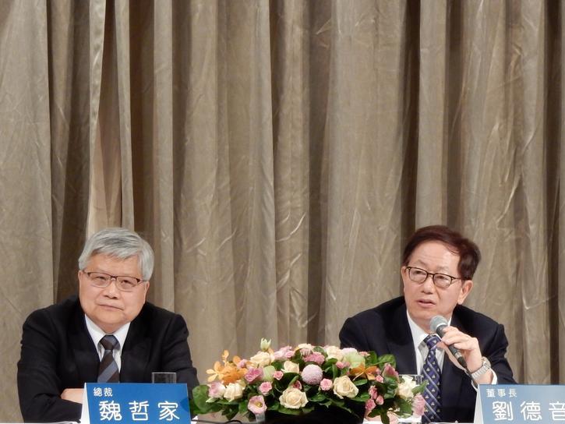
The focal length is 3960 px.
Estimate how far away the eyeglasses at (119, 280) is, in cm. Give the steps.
Endpoints: (83, 272), (142, 281)
Physical span ≈ 15.1 cm
Span in the image = sqrt((142 - 83)^2 + (281 - 272)^2) = 60 px
Distance = focal length * physical span / span in the image = 3960 * 15.1 / 60 = 996.6 cm
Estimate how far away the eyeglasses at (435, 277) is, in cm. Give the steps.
Endpoints: (404, 267), (459, 280)
Physical span ≈ 14.6 cm
Span in the image = sqrt((459 - 404)^2 + (280 - 267)^2) = 57 px
Distance = focal length * physical span / span in the image = 3960 * 14.6 / 57 = 1014.3 cm
